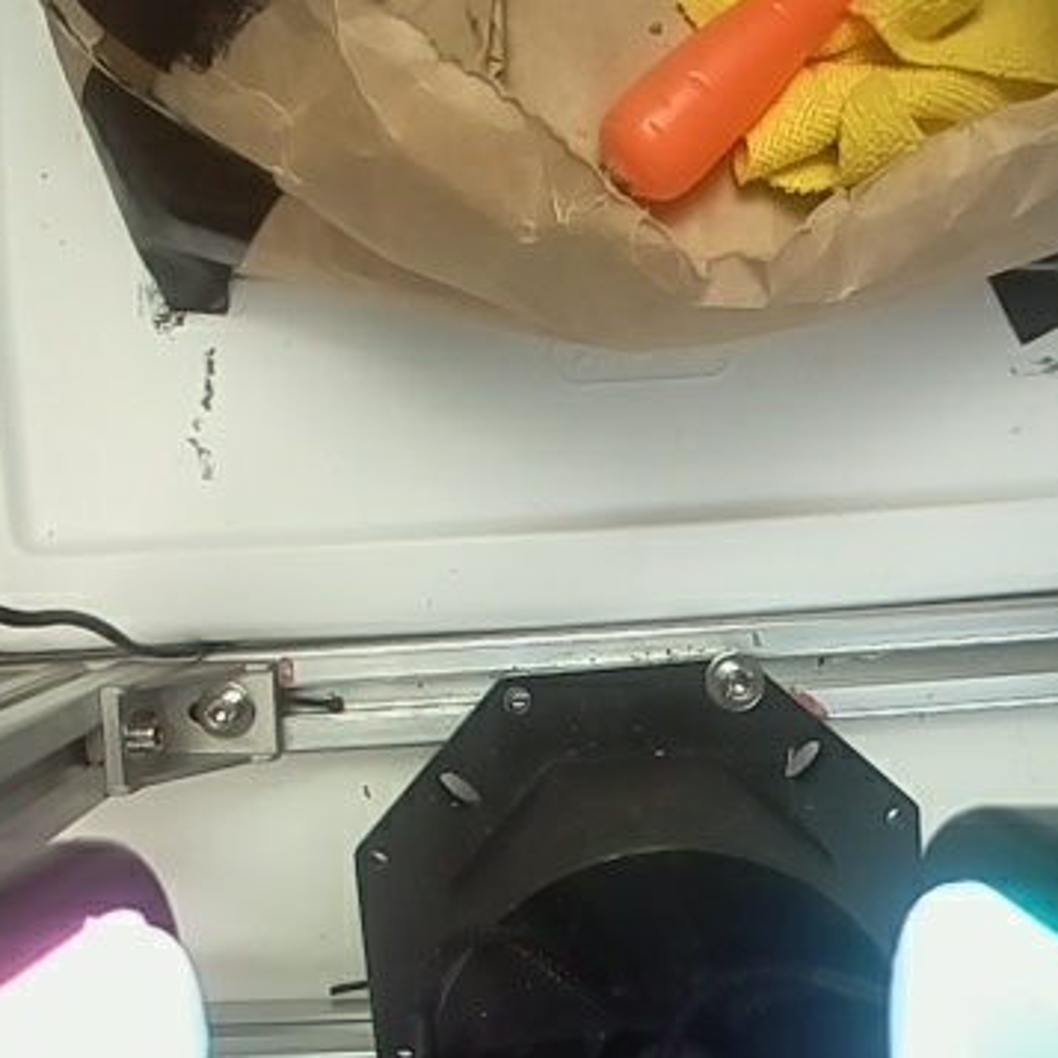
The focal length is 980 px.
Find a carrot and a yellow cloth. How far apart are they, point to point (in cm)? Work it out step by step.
Carrot: pixel (671, 128), depth ≈ 24.6 cm
Yellow cloth: pixel (949, 40), depth ≈ 24.7 cm
Gap in the image plane ≈ 7.8 cm
Depth gap = 24.7 − 24.6 = 0.1 cm
Straight-line distance = √(gap in the image plane² + depth gap²) = √(7.8² + 0.1²) = 7.8 cm
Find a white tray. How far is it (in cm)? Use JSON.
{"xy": [303, 463], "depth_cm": 27.8}
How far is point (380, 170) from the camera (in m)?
0.15
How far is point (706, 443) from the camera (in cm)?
27.1
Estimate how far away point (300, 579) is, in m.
0.28
